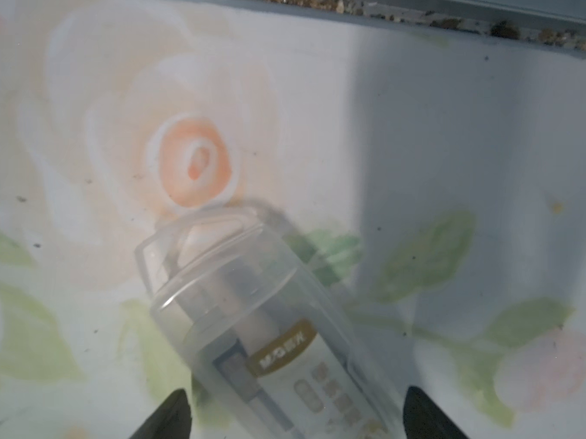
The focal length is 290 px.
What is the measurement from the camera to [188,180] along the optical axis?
8.7cm

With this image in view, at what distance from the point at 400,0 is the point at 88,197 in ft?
0.360

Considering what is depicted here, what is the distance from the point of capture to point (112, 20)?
0.078m

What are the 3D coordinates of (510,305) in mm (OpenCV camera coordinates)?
(87, 32, 113)

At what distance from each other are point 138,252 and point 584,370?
0.626 feet

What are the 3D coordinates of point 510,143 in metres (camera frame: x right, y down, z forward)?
(0.074, -0.024, 0.100)

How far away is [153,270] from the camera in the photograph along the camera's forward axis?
91mm

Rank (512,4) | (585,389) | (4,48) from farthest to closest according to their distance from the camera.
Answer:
(585,389)
(512,4)
(4,48)

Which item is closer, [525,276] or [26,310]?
[26,310]

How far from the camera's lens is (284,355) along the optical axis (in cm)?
8.2

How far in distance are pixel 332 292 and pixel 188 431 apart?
62 millimetres

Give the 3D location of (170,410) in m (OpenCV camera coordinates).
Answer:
(-0.035, 0.052, 0.081)

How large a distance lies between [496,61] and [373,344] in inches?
3.85

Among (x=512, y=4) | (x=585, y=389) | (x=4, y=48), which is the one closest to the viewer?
(x=4, y=48)

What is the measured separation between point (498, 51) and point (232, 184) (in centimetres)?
9.3

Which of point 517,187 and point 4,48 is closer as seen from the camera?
point 4,48

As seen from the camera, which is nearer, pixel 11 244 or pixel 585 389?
pixel 11 244

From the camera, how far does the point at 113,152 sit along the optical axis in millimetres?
83

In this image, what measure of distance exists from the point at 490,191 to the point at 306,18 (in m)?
0.081

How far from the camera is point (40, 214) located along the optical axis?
0.083 metres

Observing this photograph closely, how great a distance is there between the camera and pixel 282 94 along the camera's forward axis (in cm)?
8.7

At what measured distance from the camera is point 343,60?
0.088 meters

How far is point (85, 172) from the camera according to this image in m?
0.083
